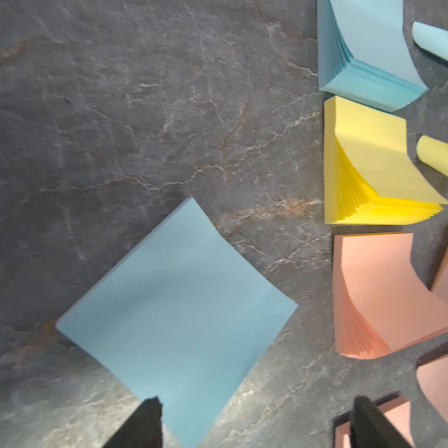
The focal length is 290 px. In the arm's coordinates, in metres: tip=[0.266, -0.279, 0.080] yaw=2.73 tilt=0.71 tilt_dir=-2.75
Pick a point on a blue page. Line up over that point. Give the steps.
Blue page: pixel (180, 320)
Where the gripper would land: (199, 368)
Gap right in the image ≈ -0.009 m
Gap up in the image ≈ 0.022 m
Image right, in the arm's axes = (cos(yaw), sin(yaw)) = (cos(2.73), sin(2.73)) = (-0.916, 0.400)
Image up, in the arm's axes = (-sin(yaw), cos(yaw)) = (-0.400, -0.916)
Move = gap right × image right + gap up × image up = -0.009 × (-0.916, 0.400) + 0.022 × (-0.400, -0.916) = (-0.001, -0.024) m
Target = tip + move = (0.266, -0.279) + (-0.001, -0.024) = (0.265, -0.303) m
Distance to move = √((-0.001)² + (-0.024)²) = 0.024 m
Lined up before the move (within 0.02 m)? 0.024 ≥ 0.02, so no
